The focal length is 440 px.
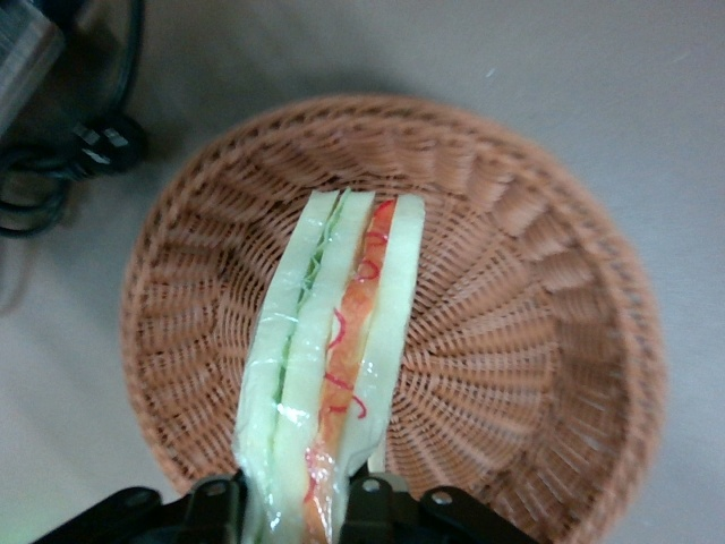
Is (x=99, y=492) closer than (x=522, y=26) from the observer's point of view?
No

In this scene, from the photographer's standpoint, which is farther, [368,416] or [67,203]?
[67,203]

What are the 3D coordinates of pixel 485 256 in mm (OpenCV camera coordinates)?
(66, -12, 243)

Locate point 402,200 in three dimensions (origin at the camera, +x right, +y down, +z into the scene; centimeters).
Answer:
(1.4, -3.0, 17.1)

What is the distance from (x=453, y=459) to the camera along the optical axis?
273 mm

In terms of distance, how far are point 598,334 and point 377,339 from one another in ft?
0.43

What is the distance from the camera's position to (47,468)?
1.244 feet

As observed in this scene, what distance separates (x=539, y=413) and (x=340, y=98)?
0.673 ft

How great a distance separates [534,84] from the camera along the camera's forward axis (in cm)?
23.1

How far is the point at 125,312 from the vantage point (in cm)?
25.6

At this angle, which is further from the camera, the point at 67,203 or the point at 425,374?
the point at 67,203

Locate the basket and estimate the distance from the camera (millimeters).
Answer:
[510,296], 244 millimeters

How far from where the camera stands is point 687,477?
0.26m

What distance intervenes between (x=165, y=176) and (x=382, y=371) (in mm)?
229

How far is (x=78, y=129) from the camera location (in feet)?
0.87

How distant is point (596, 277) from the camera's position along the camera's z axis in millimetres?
199

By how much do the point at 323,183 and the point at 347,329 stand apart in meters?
0.13

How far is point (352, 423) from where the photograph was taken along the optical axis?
0.423 feet

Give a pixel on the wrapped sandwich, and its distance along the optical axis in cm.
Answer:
(339, 328), 14.0 cm
